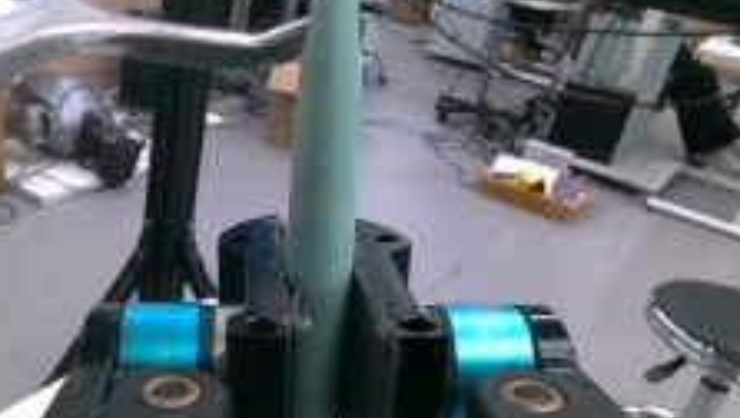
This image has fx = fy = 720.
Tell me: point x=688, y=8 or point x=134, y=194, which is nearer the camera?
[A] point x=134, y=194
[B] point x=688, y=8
[B] point x=688, y=8
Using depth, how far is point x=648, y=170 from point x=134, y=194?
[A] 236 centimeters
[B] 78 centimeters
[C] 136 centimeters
[A] 236 centimeters
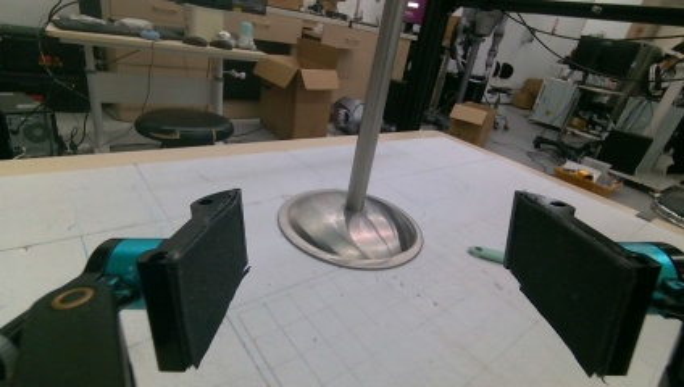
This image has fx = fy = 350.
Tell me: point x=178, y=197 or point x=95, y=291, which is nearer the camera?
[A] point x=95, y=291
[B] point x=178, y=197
[A] point x=95, y=291
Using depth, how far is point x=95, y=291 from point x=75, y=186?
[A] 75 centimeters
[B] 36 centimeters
[B] 36 centimeters
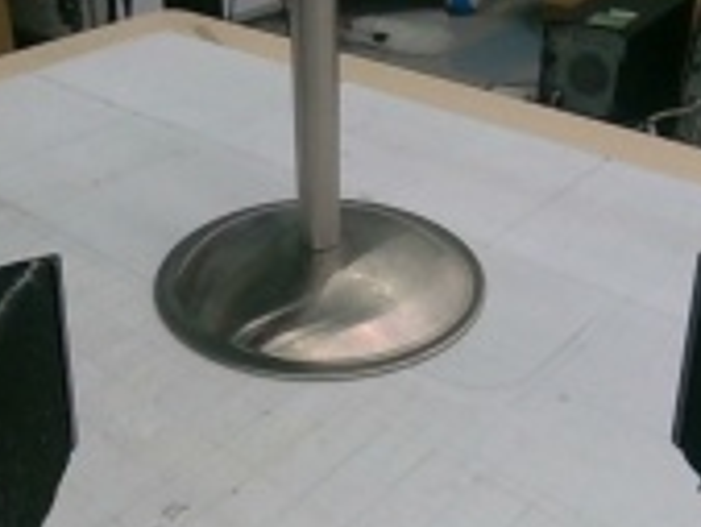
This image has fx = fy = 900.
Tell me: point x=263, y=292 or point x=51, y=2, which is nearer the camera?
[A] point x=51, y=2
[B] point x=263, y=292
[B] point x=263, y=292
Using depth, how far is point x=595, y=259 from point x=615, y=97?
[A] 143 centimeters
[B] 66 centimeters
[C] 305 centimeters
[A] 143 centimeters
